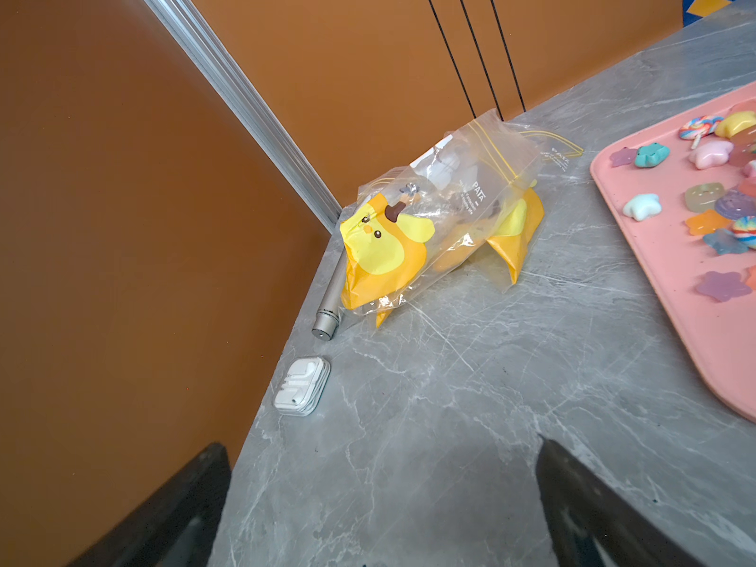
**Question:** What lateral offset do the fingertips have to make up to be aligned with the pink tray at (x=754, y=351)? [cm] Number only. Use signs: + is right.
**Answer:** +19.4

**Question:** Identify whether the ziploc bag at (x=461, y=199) is left or right of the gripper in the image.
**Answer:** right

**Question:** Would a 30 cm advance of the TCP along its approach vector fall short of the ziploc bag?
**Answer:** No

**Question:** How far should the end effector advance along its axis to be level with the pink tray? [cm] Number only.
**Answer:** 7.0

